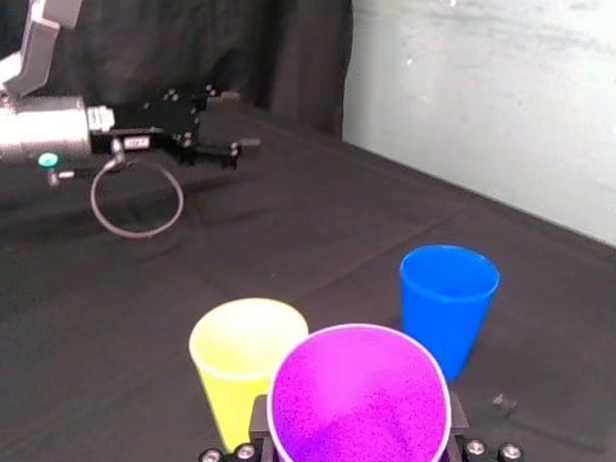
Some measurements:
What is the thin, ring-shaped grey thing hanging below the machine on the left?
A looped cable or hose

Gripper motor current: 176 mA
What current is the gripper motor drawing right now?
176 mA

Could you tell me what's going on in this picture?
A gripper at the bottom edge holds a purple cup near a yellow cup and a blue cup on a dark cloth surface, with another robot arm at the upper left.

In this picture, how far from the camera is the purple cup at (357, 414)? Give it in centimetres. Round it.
19

